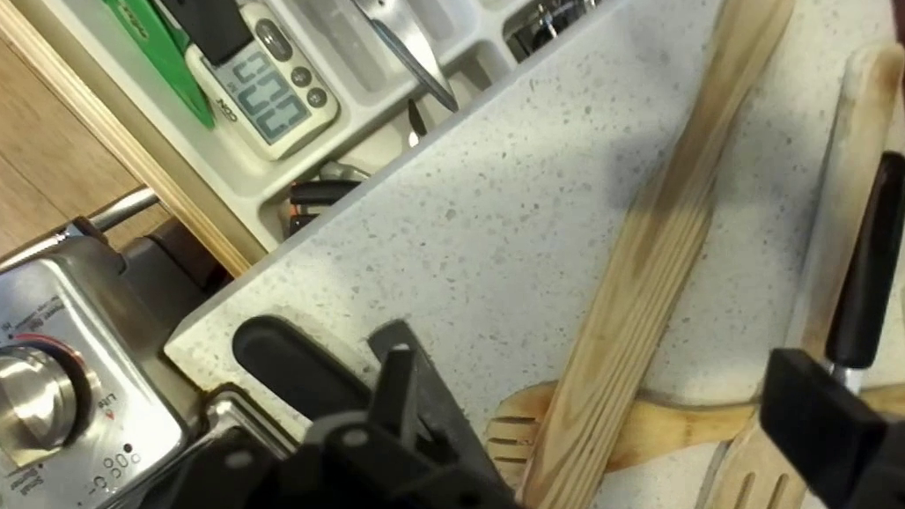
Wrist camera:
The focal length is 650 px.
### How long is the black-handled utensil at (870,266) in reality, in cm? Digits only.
11.2

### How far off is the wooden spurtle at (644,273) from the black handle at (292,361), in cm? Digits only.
17.3

